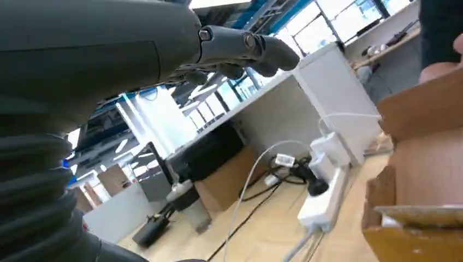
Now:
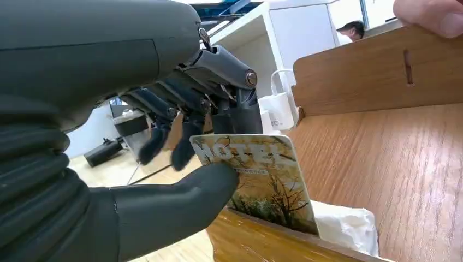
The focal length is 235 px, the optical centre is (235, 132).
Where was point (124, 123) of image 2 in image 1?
[179, 198]
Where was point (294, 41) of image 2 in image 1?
[325, 88]
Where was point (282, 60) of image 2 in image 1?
[322, 107]
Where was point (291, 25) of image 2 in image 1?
[318, 76]
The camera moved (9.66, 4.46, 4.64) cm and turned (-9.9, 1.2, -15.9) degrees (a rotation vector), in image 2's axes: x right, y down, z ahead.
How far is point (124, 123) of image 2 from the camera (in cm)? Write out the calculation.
Match in image 1: (179, 198)
Lens distortion: small
Without the rotation = (179, 198) rotated by (9.9, -1.2, 15.9) degrees = (165, 139)
Parallax in x = 165 − 124 = 41 px
Pixels from centre = 165 − 235 = -70 px
Depth = (focal length × move right − pixels from centre × move ahead) ÷ parallax = (235 × 9.66 − (-70) × 4.64) ÷ 41 = (2270.1 − (-324.8)) ÷ 41 = 2594.9 ÷ 41 = 63.3 cm
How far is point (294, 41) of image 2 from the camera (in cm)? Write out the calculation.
Match in image 1: (325, 88)
Lens distortion: small
Without the rotation = (325, 88) rotated by (9.9, -1.2, 15.9) degrees = (337, 72)
Parallax in x = 337 − 294 = 43 px
Pixels from centre = 337 − 235 = 102 px
Depth = (focal length × move right − pixels from centre × move ahead) ÷ parallax = (235 × 9.66 − 102 × 4.64) ÷ 43 = (2270.1 − 473.28) ÷ 43 = 1796.82 ÷ 43 = 41.8 cm
